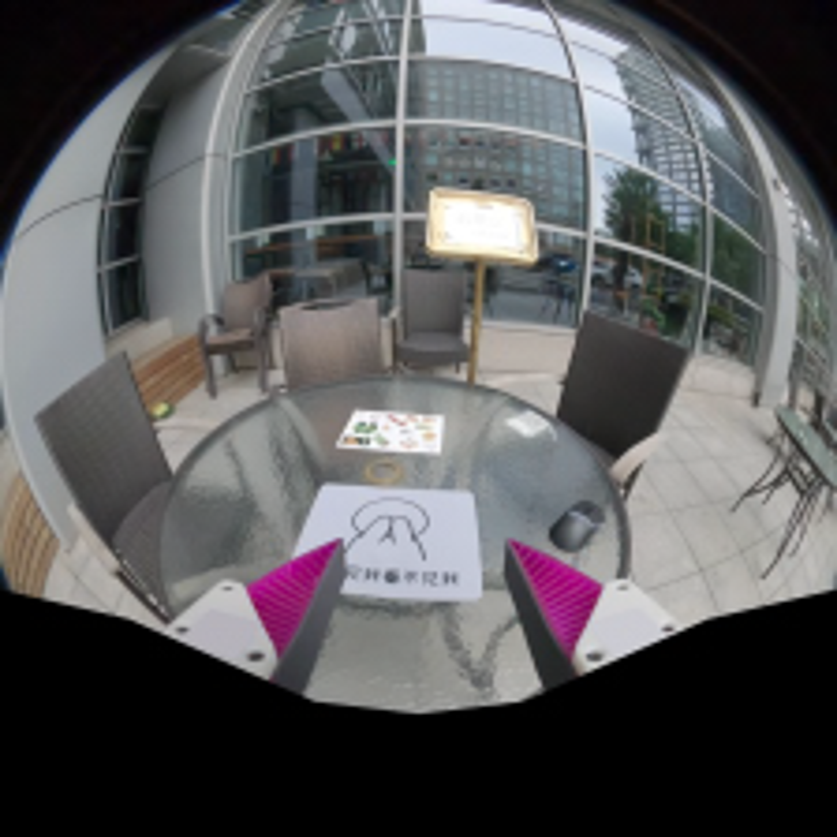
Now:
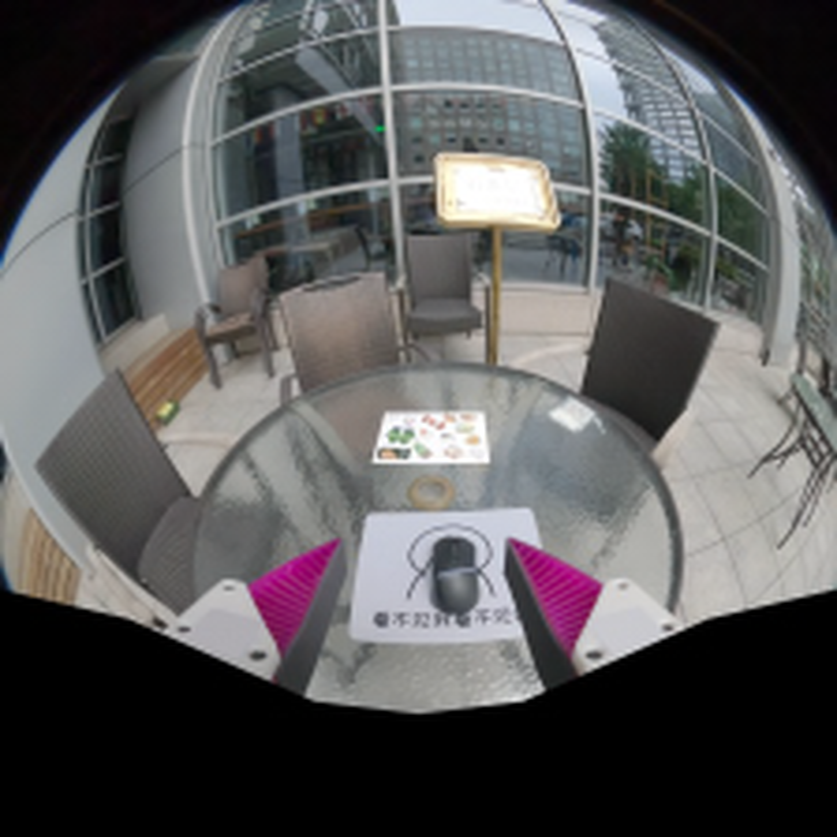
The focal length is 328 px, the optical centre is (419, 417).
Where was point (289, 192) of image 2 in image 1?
[301, 216]
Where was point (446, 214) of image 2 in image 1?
[433, 245]
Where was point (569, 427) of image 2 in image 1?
[522, 433]
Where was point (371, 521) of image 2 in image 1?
[325, 490]
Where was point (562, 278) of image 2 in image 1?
[554, 321]
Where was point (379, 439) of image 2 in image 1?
[345, 429]
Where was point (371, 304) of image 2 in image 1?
[362, 326]
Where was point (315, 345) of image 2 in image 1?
[306, 359]
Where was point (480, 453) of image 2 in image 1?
[433, 446]
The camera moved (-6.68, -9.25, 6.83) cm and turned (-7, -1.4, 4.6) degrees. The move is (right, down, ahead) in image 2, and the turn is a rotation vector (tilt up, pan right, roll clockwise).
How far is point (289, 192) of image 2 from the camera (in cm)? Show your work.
Match in image 1: (301, 216)
Lens distortion: too large to triangulate
Depth by eye ≈ 239.7 cm
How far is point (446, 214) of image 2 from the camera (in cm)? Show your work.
Match in image 1: (433, 245)
Lens distortion: too large to triangulate
Depth by eye ≈ 93.0 cm
